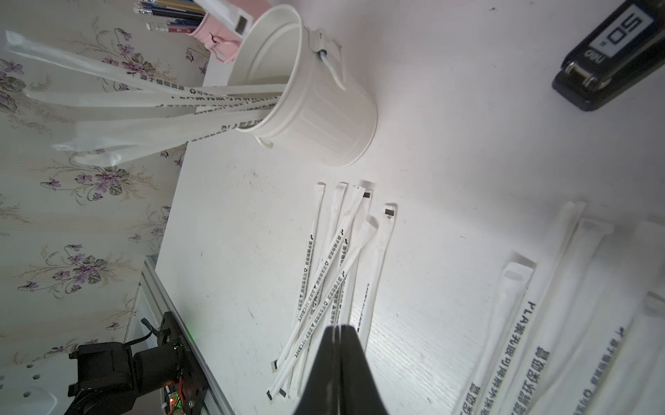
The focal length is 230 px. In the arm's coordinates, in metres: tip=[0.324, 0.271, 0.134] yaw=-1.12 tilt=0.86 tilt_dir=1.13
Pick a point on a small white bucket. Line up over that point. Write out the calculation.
Small white bucket: pixel (322, 118)
Spot straight below the gripper: (425, 293)
Offset right in the picture ≈ -0.053 m
Offset up in the picture ≈ 0.131 m
Picture right, in the arm's axes = (cos(yaw), sin(yaw)) = (cos(-1.12), sin(-1.12)) = (0.436, -0.900)
Picture up, in the arm's axes = (-sin(yaw), cos(yaw)) = (0.900, 0.436)
Move = offset right × picture right + offset up × picture up = -0.053 × (0.436, -0.900) + 0.131 × (0.900, 0.436) = (0.095, 0.105) m
New position = tip + move = (0.324, 0.271) + (0.095, 0.105) = (0.419, 0.376) m
Length of the move = √(0.095² + 0.105²) = 0.142 m
Lined up before moving (within 0.02 m)? 0.142 ≥ 0.02, so no
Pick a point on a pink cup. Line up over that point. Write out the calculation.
Pink cup: pixel (218, 38)
Spot straight below the gripper: (425, 293)
Offset right in the picture ≈ -0.207 m
Offset up in the picture ≈ 0.272 m
Picture right, in the arm's axes = (cos(yaw), sin(yaw)) = (cos(-1.12), sin(-1.12)) = (0.436, -0.900)
Picture up, in the arm's axes = (-sin(yaw), cos(yaw)) = (0.900, 0.436)
Move = offset right × picture right + offset up × picture up = -0.207 × (0.436, -0.900) + 0.272 × (0.900, 0.436) = (0.155, 0.305) m
New position = tip + move = (0.324, 0.271) + (0.155, 0.305) = (0.479, 0.576) m
Length of the move = √(0.155² + 0.305²) = 0.342 m
Lined up before moving (within 0.02 m)? 0.342 ≥ 0.02, so no
